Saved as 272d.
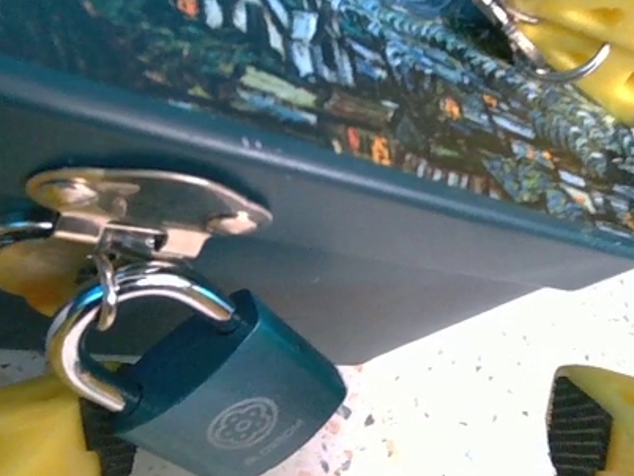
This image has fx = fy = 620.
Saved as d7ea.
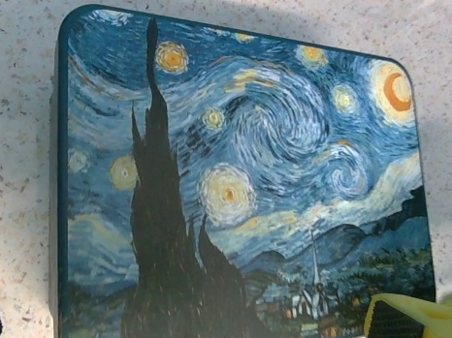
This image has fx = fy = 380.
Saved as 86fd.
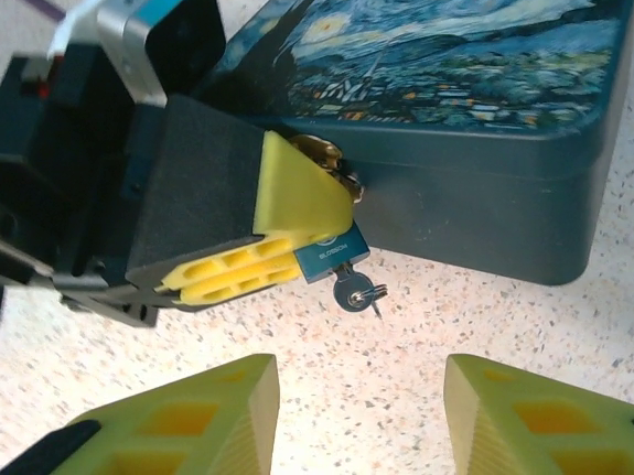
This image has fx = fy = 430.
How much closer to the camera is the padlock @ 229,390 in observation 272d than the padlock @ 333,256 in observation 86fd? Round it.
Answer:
7 centimeters
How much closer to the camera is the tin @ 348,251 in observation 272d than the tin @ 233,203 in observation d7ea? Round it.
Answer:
7 centimeters
